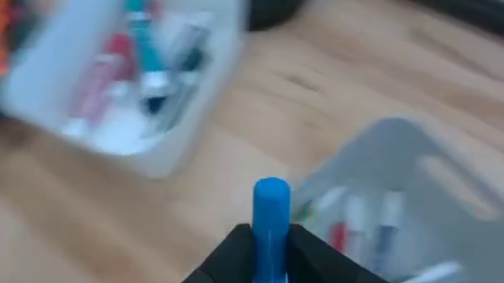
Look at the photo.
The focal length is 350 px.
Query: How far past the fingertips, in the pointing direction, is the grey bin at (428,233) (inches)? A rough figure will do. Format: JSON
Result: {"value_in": 6}
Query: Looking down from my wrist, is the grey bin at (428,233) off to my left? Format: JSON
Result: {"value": false}
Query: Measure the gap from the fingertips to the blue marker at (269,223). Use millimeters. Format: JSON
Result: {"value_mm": 16}
